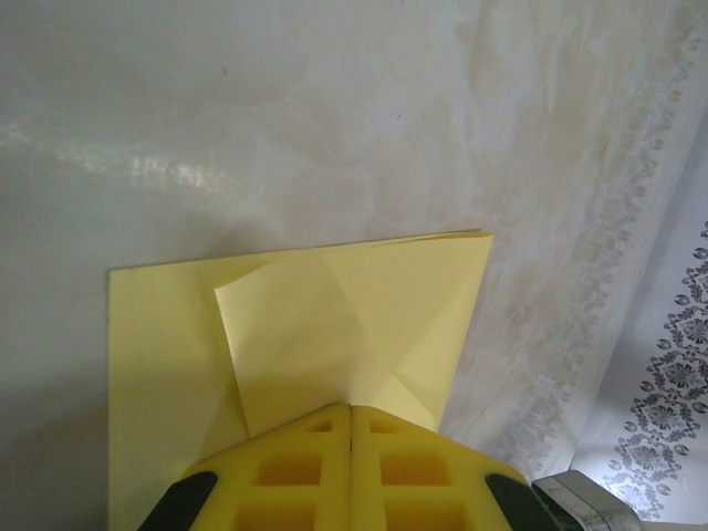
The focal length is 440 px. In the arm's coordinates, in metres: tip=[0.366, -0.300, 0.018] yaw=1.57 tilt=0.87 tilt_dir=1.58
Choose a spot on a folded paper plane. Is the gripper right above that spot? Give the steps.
Folded paper plane: at (332, 316)
Where the gripper would land: (341, 422)
Gap right in the picture ≈ -0.003 m
Gap up in the picture ≈ 0.028 m
Picture right, in the arm's axes = (cos(yaw), sin(yaw)) = (cos(1.57), sin(1.57)) = (0.001, 1.000)
Picture up, in the arm's axes = (-sin(yaw), cos(yaw)) = (-1.000, 0.001)
Move = gap right · picture right + gap up · picture up = -0.003 · (0.001, 1.000) + 0.028 · (-1.000, 0.001) = (-0.028, -0.003) m
Goal = tip + move = (0.366, -0.300) + (-0.028, -0.003) = (0.338, -0.303) m
Length of the move = √((-0.028)² + (-0.003)²) = 0.028 m
Lined up (within 0.02 m)? 0.028 ≥ 0.02, so no
